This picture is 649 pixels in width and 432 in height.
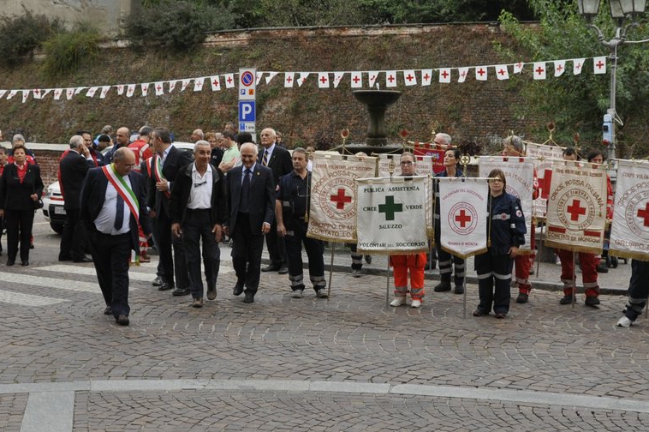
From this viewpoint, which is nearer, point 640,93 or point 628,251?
point 628,251

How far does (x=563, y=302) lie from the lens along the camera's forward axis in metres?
12.9

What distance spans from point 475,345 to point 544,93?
50.1 feet

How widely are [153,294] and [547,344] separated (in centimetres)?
515

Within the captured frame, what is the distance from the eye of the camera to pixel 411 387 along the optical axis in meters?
8.58

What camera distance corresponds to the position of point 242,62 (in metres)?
35.0

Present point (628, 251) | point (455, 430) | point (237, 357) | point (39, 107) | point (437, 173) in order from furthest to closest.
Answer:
point (39, 107)
point (437, 173)
point (628, 251)
point (237, 357)
point (455, 430)

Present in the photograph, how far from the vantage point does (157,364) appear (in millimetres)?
9385

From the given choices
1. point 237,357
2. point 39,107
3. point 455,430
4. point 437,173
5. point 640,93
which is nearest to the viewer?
point 455,430

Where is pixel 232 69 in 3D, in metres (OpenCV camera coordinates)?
(-2.95, -4.74, 34.91)

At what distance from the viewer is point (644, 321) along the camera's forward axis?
38.0 feet

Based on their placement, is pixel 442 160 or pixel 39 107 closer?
pixel 442 160

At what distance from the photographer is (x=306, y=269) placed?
16.0m

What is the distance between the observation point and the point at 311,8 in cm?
3683

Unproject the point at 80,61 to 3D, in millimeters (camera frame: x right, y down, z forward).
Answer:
(-8690, -5509, 38952)

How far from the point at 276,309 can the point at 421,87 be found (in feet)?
69.8

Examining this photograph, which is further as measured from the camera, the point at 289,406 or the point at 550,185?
the point at 550,185

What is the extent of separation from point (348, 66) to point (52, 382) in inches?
1011

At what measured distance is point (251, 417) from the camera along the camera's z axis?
25.2ft

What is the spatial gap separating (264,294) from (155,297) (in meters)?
1.35

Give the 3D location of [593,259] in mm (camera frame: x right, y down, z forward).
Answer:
(3205, 515, 12599)

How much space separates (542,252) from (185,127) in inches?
787

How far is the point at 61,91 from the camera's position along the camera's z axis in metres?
36.7
